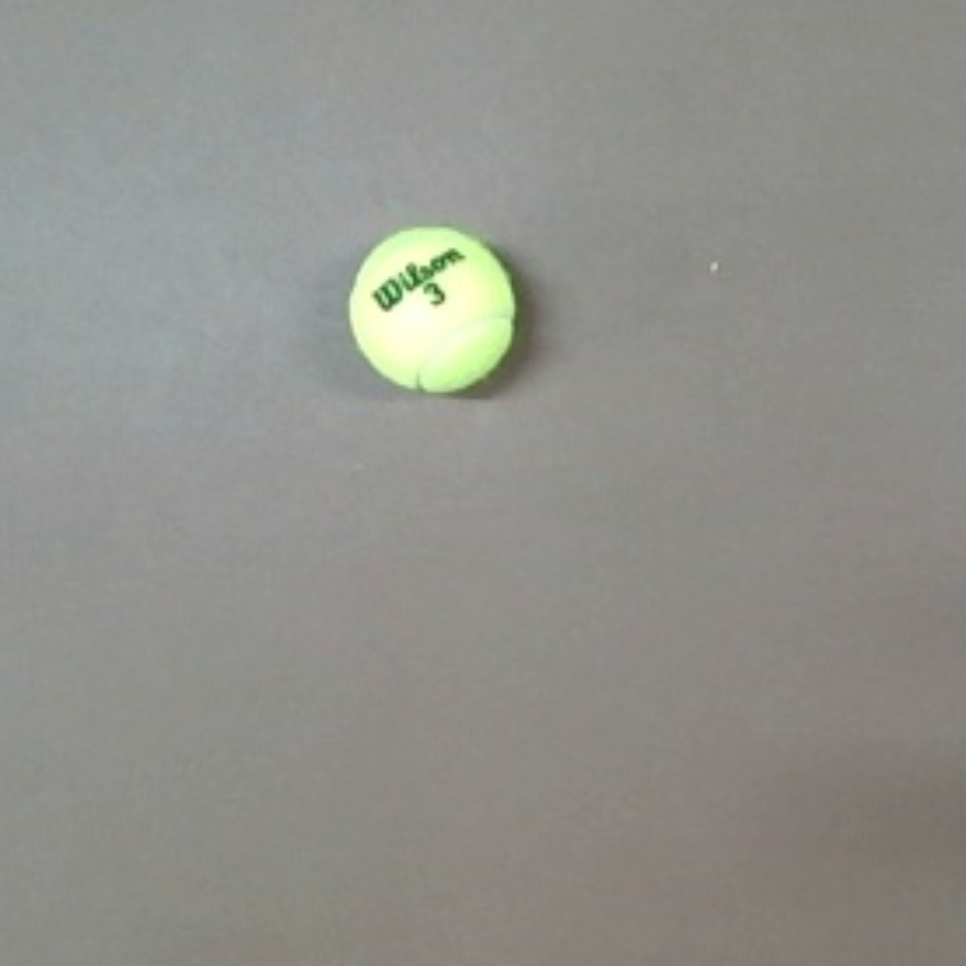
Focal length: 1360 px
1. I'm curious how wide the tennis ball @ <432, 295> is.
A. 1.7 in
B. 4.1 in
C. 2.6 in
C. 2.6 in
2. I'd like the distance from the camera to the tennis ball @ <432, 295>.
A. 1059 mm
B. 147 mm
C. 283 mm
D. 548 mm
D. 548 mm
